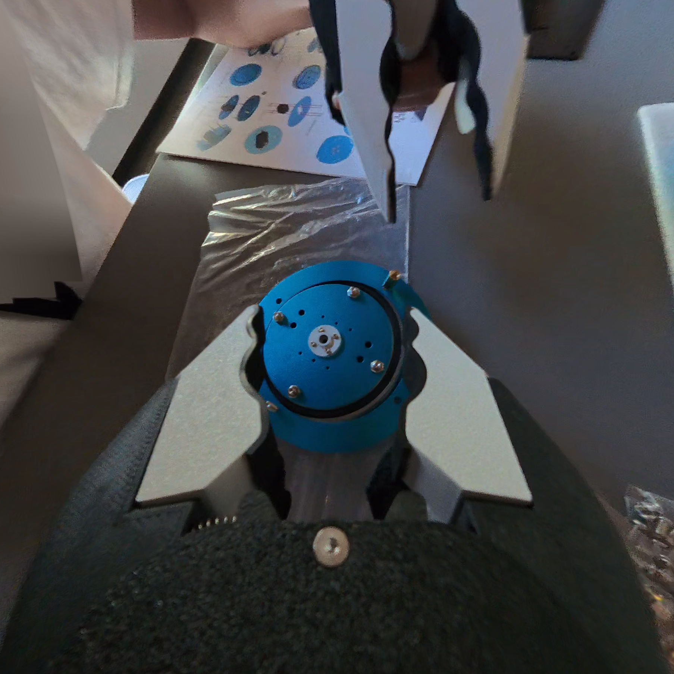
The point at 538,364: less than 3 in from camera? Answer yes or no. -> no
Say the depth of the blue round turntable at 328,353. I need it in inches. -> 7 in
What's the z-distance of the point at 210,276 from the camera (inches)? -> 10 in
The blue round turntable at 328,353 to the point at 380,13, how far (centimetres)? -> 16 cm
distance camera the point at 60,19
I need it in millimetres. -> 234 mm
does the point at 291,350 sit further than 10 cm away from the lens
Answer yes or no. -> yes
